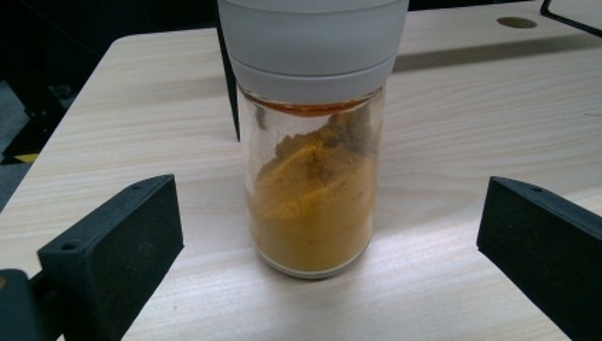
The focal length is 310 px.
Is it more than 36cm from the camera to the point at <313, 297>?
[A] No
[B] Yes
-> A
Next: the point at <217, 107> or the point at <172, 314>, which is closer to the camera?
[A] the point at <217, 107>
[B] the point at <172, 314>
-> B
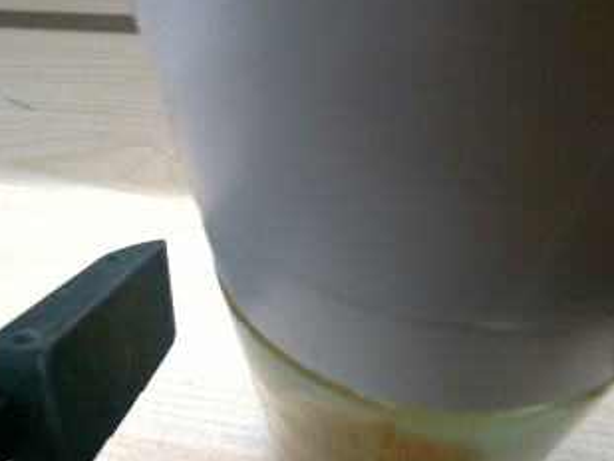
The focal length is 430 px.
Is it more than 4cm from the camera to the point at <112, 269>?
[A] Yes
[B] No
-> A
Next: the point at <30, 257> or the point at <50, 189>, which is closer to the camera?
[A] the point at <30, 257>
[B] the point at <50, 189>
-> A
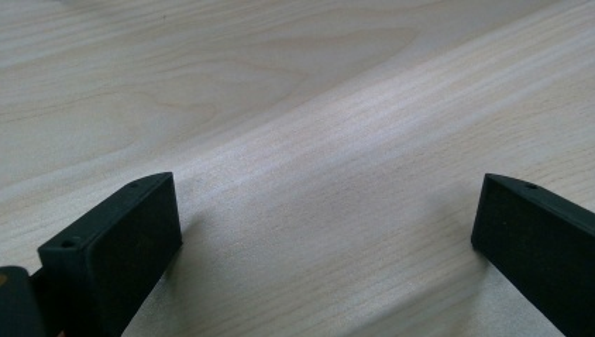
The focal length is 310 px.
Is it more than 10cm from the camera to the point at <549, 210>?
[A] No
[B] Yes
-> A
Next: the point at <191, 255> or the point at <320, 83>, which is closer to the camera?
[A] the point at <320, 83>
[B] the point at <191, 255>
-> B
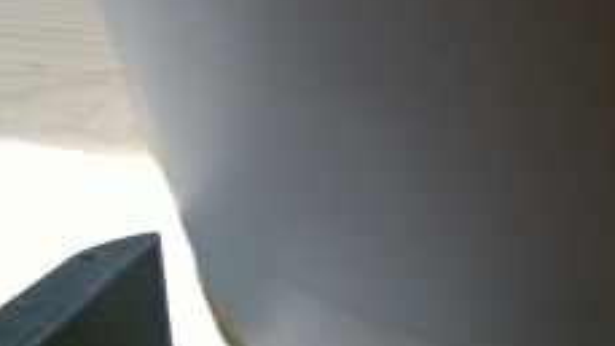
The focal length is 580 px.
Is it more than 10cm from the camera to the point at <12, 213>?
[A] Yes
[B] No
-> A
Next: the point at <68, 6> or the point at <1, 234>, which is closer to the camera?
[A] the point at <1, 234>
[B] the point at <68, 6>
-> A
